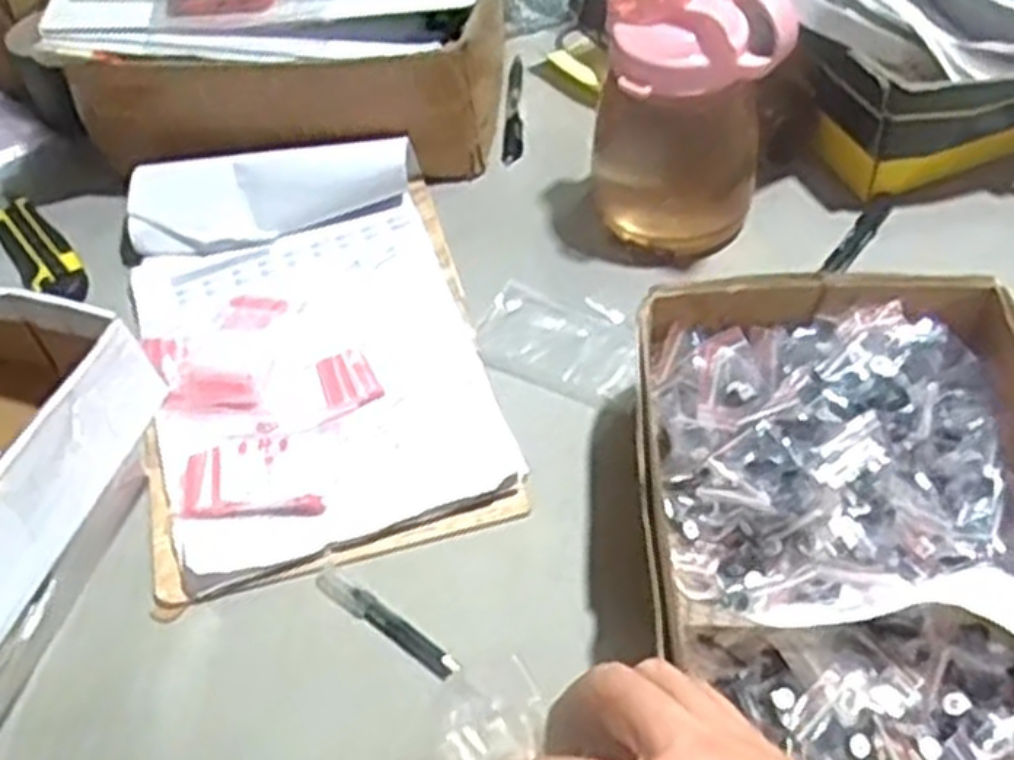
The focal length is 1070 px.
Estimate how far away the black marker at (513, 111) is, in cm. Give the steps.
Edges: (517, 55), (508, 166)
Real size parallel to the image plane ≈ 9.2 cm
Apparent size = √((517 - 508)² + (166 - 55)²) = 111 px
Depth = focal length × real size / apparent size = 1070 × 9.2 / 111 = 88.7 cm
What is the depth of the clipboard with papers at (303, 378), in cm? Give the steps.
Edges: (297, 149), (343, 565)
Real size parallel to the image plane ≈ 28.0 cm
Apparent size = √((343 - 297)² + (565 - 149)²) = 419 px
Depth = focal length × real size / apparent size = 1070 × 28.0 / 419 = 71.5 cm
